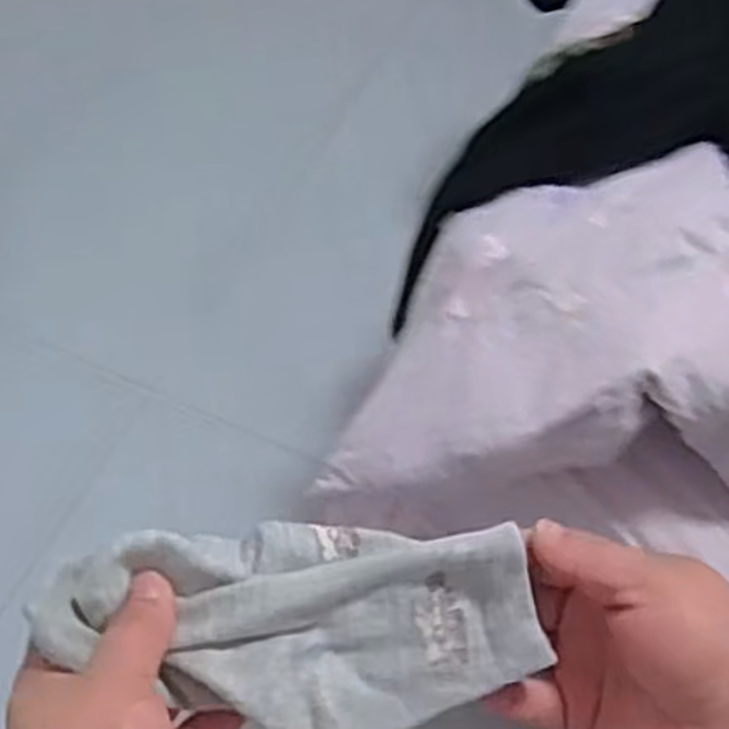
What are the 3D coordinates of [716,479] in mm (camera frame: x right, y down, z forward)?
(275, 90, 844)

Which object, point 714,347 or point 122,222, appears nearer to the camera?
point 714,347

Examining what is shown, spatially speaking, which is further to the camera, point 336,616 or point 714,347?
point 714,347

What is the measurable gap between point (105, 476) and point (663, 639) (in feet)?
4.757

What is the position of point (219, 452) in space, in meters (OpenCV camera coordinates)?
(-0.234, 0.143, 1.735)

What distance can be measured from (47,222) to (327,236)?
45.5 centimetres

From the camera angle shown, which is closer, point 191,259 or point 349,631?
point 349,631

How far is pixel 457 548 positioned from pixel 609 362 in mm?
425

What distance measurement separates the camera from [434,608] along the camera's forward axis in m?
0.377

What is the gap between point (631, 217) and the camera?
876 millimetres

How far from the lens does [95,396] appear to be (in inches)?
68.36

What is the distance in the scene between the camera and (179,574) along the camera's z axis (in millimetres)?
376

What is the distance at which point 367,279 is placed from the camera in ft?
5.937

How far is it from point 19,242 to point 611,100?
108.7cm

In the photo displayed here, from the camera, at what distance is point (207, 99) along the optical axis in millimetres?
1864

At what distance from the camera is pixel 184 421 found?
1745 millimetres

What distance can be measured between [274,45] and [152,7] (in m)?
0.218

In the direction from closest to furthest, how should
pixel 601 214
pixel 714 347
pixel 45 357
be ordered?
pixel 714 347, pixel 601 214, pixel 45 357

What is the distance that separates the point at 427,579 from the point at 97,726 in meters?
0.123

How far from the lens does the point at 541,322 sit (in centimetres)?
81.8

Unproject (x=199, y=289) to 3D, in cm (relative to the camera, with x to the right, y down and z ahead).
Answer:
(-27.4, -12.3, 180.0)

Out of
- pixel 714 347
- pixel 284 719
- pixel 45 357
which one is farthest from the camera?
pixel 45 357

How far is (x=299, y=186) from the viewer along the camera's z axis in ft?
6.152
